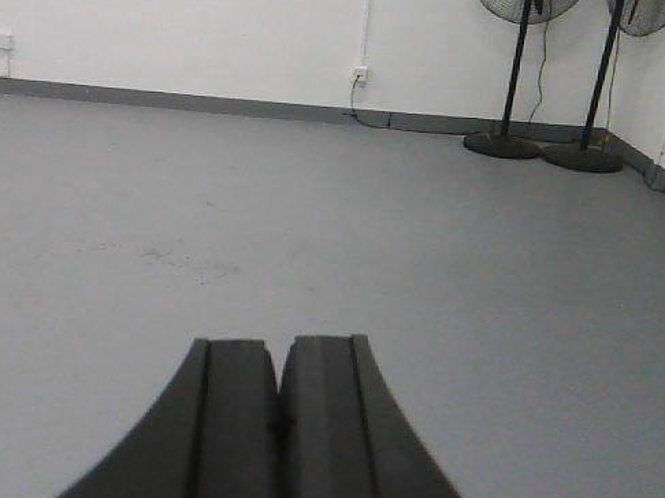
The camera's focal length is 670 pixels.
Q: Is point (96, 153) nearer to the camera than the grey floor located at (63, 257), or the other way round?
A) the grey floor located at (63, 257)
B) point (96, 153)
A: A)
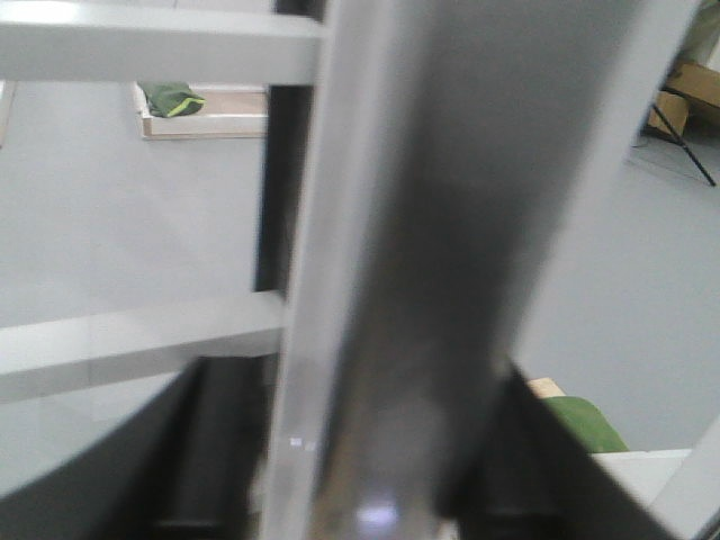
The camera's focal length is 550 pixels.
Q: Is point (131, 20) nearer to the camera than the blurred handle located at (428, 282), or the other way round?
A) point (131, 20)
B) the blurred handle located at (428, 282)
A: B)
